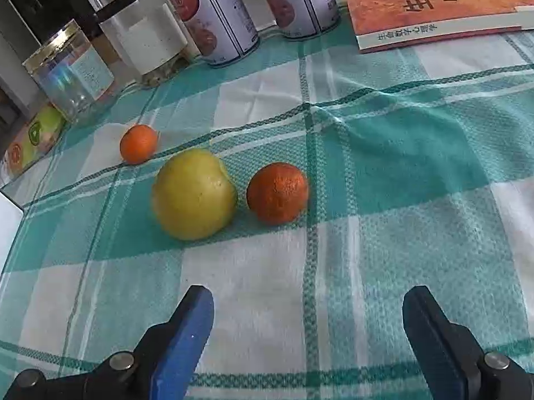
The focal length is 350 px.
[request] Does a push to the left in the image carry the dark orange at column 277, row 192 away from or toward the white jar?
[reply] Toward
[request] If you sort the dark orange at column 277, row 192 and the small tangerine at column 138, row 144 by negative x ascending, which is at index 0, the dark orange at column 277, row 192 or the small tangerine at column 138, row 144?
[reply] The dark orange
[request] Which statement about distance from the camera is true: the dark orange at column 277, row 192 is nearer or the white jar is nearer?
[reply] The dark orange is nearer
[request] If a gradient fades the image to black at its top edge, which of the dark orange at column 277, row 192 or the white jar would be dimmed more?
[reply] The white jar
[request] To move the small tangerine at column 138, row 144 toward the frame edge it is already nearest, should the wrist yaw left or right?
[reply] Right
